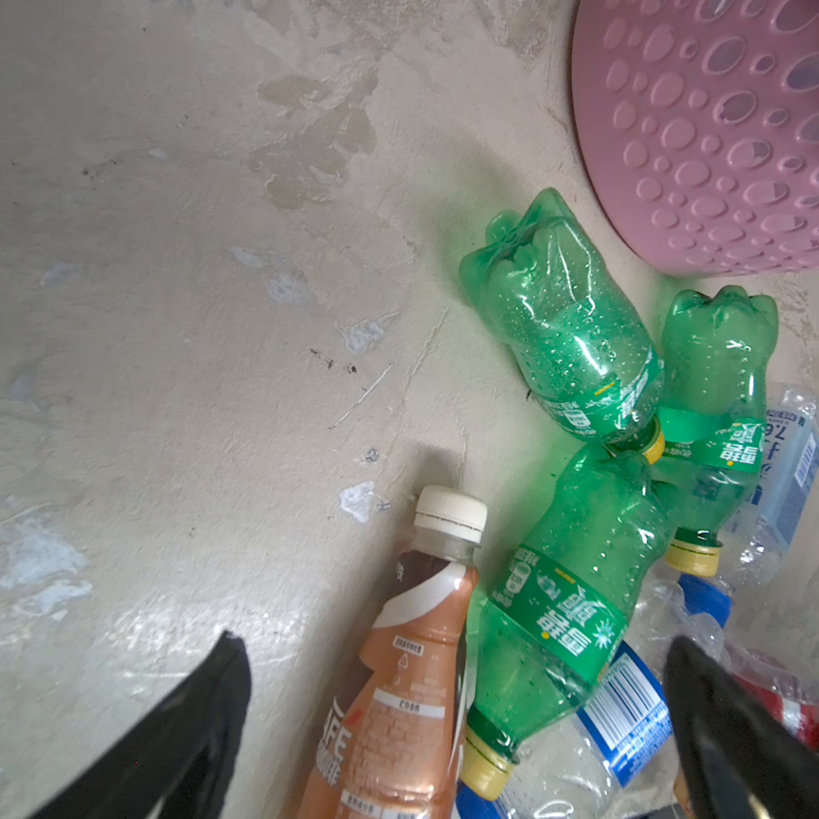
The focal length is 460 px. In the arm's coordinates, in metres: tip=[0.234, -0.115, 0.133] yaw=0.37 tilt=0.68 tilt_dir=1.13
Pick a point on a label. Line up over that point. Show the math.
Label: at (547, 601)
Spot straight below the gripper: (308, 518)
Offset right in the picture ≈ 0.093 m
Offset up in the picture ≈ -0.037 m
Picture right, in the arm's axes = (cos(yaw), sin(yaw)) = (cos(0.37), sin(0.37)) = (0.932, 0.362)
Picture up, in the arm's axes = (-sin(yaw), cos(yaw)) = (-0.362, 0.932)
Move = offset right · picture right + offset up · picture up = 0.093 · (0.932, 0.362) + (-0.037) · (-0.362, 0.932) = (0.100, -0.001) m
Target = tip + move = (0.234, -0.115) + (0.100, -0.001) = (0.334, -0.116) m
Length of the move = √(0.100² + (-0.001)²) = 0.100 m
Already lined up (within 0.02 m)? 0.100 ≥ 0.02, so no
